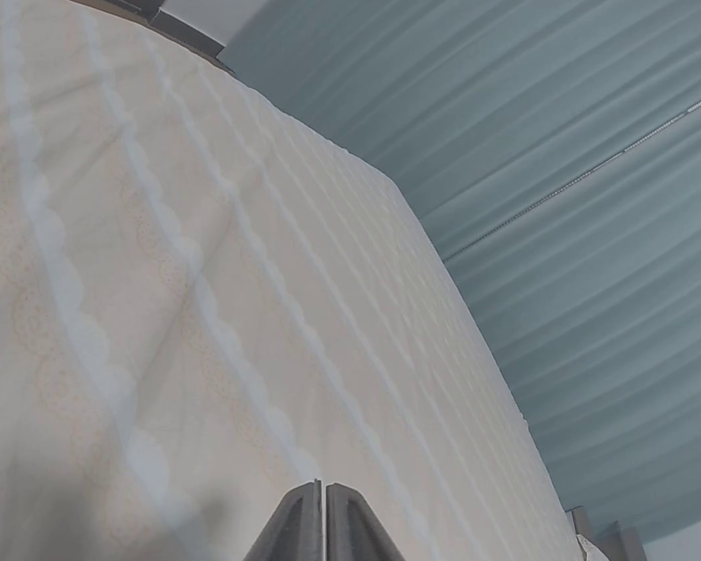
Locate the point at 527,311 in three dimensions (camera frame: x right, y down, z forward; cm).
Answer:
(69.6, 11.1, 127.2)

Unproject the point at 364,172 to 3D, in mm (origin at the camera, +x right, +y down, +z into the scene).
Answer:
(34, -259, 813)

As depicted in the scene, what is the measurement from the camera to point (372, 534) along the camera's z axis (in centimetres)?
6.4

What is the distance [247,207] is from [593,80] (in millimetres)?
1491

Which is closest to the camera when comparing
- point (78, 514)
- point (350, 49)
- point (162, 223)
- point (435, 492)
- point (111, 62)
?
point (78, 514)

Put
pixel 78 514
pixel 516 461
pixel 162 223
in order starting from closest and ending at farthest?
pixel 78 514, pixel 162 223, pixel 516 461

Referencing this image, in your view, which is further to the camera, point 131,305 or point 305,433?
point 305,433

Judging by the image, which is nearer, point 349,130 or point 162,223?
point 162,223

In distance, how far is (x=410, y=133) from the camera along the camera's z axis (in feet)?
4.553

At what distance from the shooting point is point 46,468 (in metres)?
0.077

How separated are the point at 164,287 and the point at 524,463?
832 millimetres

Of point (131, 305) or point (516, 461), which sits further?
point (516, 461)

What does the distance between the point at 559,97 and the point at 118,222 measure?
4.977 ft

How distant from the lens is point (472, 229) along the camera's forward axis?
4.357 ft

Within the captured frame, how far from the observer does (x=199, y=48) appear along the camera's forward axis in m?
1.639

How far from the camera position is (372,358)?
1.032 ft

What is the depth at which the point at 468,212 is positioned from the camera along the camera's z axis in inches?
52.36

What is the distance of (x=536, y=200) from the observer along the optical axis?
1226 millimetres

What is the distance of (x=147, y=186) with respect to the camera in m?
0.189

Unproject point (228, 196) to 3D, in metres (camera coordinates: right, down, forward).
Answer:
(-0.095, -0.068, 0.260)

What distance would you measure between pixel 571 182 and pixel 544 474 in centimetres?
102.5

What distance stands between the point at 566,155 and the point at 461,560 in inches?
53.95

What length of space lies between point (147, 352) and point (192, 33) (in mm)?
2088
